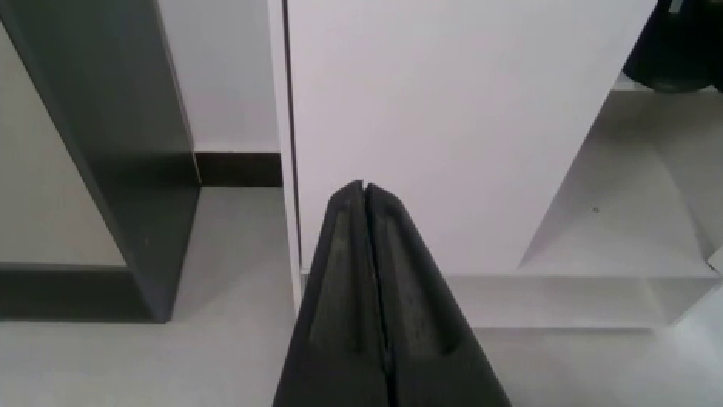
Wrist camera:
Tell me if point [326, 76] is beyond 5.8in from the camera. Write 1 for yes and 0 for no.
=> 1
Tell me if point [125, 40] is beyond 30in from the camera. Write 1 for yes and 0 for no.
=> 0
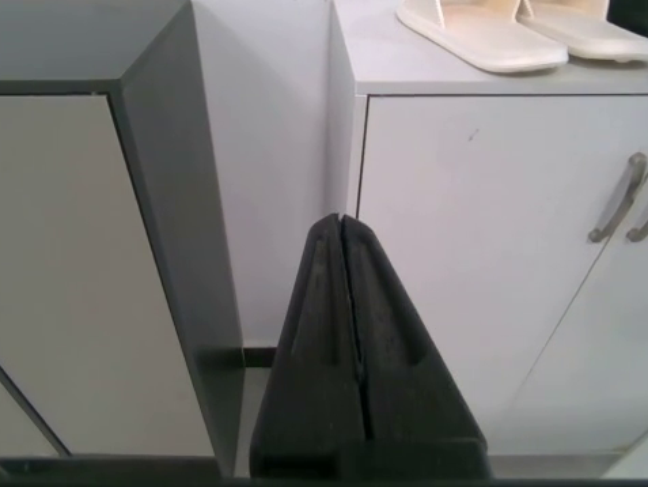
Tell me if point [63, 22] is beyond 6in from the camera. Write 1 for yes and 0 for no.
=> 1
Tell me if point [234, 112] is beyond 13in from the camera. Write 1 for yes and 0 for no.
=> 1
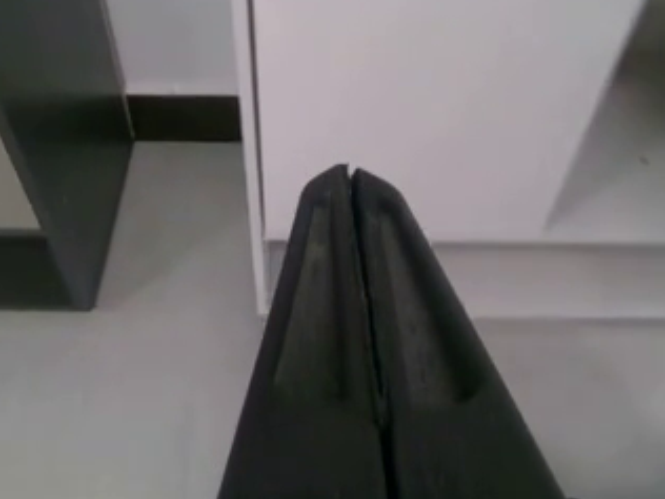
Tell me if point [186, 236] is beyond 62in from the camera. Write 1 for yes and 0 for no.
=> 0
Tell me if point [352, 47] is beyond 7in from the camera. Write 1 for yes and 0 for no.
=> 1
